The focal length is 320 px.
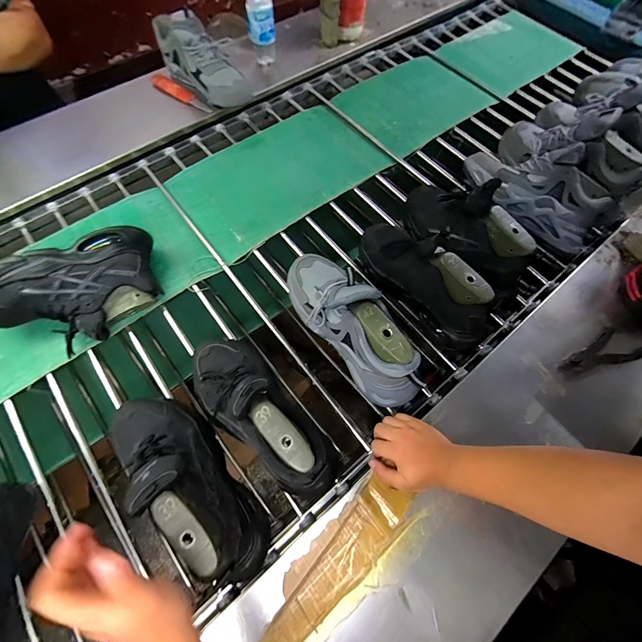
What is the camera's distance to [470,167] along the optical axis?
0.710m

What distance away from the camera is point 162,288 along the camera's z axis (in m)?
0.622

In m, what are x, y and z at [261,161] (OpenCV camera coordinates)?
(-0.143, -0.387, 0.785)

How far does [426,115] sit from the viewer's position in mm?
872

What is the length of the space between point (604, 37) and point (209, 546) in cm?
178.8

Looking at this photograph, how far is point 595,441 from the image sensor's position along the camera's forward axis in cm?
67.6

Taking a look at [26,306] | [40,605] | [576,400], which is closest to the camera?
[40,605]

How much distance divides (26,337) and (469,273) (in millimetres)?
772

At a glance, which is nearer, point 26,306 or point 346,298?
point 346,298

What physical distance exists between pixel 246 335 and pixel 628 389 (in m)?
0.886

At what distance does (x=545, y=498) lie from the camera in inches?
12.61

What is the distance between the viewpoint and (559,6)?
1.156 meters

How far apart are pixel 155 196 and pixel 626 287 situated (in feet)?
3.205

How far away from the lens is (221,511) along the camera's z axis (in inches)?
15.74

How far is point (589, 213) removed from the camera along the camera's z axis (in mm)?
657

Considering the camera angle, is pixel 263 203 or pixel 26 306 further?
pixel 263 203

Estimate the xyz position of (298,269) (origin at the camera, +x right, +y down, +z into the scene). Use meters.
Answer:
(-0.039, -0.091, 0.572)

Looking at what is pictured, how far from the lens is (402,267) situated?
574mm

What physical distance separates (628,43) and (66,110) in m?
1.713

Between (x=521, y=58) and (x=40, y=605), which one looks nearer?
(x=40, y=605)

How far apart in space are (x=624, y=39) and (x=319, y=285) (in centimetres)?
141.0

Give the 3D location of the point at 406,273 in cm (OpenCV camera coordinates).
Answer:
(15.2, -8.4, 57.2)

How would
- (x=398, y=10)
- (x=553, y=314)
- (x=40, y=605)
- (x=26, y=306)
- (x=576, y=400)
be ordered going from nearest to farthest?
(x=40, y=605) < (x=26, y=306) < (x=553, y=314) < (x=576, y=400) < (x=398, y=10)
